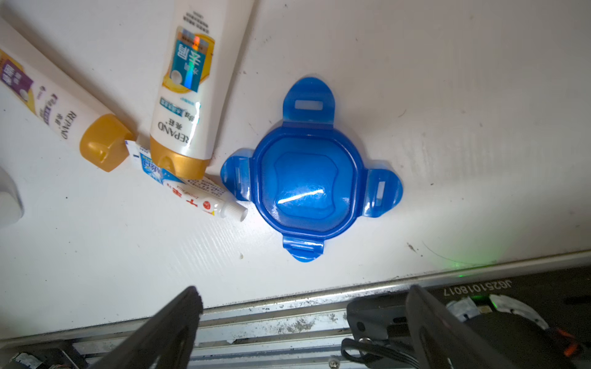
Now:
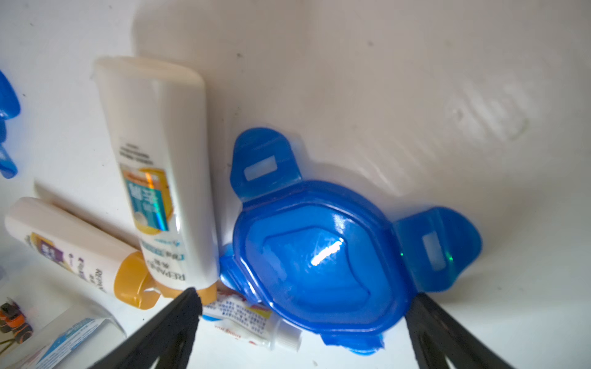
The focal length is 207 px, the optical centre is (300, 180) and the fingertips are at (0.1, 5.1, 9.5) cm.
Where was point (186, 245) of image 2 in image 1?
[203, 114]
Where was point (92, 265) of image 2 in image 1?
[66, 106]
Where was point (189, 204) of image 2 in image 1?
[219, 81]
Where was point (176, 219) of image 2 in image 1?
[206, 86]
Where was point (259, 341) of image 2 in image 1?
[214, 202]
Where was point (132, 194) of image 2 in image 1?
[178, 53]
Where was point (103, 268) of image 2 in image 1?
[79, 113]
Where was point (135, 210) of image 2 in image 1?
[173, 68]
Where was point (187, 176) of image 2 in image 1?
[225, 57]
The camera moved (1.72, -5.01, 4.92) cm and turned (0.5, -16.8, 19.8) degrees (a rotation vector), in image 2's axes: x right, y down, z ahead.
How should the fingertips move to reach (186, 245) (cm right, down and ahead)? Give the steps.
Match in image 1: (203, 114)
Lens distortion: small, but non-square pixels can throw off triangulation
Depth by eye ≈ 9.6 cm
Right of the camera ≈ -5.3 cm
Down from the camera ≈ 2.8 cm
Offset = (right, down, depth) − fingertips = (-5.3, 2.8, 9.6) − (0.1, 5.1, 9.5) = (-5.4, -2.3, 0.1) cm
Would the fingertips close on that exact spot? no
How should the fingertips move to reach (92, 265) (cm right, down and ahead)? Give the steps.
Match in image 1: (66, 106)
Lens distortion: small, but non-square pixels can throw off triangulation
Depth by eye ≈ 14.0 cm
Right of the camera ≈ -14.1 cm
Down from the camera ≈ 5.4 cm
Offset = (right, down, depth) − fingertips = (-14.1, 5.4, 14.0) − (0.1, 5.1, 9.5) = (-14.2, 0.3, 4.5) cm
Would the fingertips close on that exact spot? no
